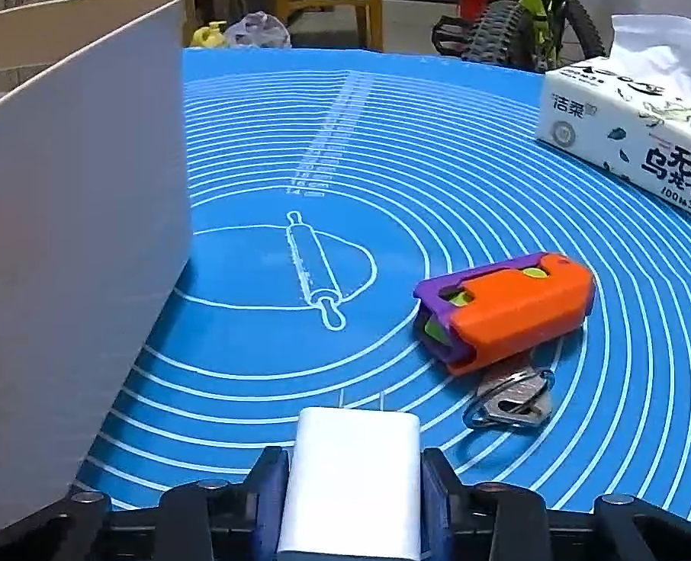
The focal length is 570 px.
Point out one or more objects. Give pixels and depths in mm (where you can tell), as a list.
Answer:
- tissue pack (648, 141): 301 mm
- white charger (355, 495): 123 mm
- bicycle (526, 4)
- metal key (511, 400): 181 mm

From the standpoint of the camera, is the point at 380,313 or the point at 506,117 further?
the point at 506,117

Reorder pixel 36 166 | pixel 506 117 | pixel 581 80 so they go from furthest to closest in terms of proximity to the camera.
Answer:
pixel 506 117, pixel 581 80, pixel 36 166

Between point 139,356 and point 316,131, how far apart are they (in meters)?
0.215

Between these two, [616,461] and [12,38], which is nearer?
[616,461]

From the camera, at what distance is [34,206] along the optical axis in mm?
116

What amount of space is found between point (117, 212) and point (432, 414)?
12.0 centimetres

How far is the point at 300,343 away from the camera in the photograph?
0.213 m

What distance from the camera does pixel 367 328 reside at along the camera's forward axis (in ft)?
0.721

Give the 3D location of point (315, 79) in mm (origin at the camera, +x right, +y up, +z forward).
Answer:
(-25, 168, 455)

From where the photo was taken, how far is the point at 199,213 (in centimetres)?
28.8

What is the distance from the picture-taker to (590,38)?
1.179 meters

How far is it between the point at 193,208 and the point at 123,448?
0.495ft

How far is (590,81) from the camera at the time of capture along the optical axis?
0.321 meters

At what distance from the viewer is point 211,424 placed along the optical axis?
182mm

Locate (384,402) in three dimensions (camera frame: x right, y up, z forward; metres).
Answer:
(0.013, -0.042, 0.191)

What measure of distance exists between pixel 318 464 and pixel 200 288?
13.0cm

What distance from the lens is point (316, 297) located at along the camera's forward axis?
0.770 feet
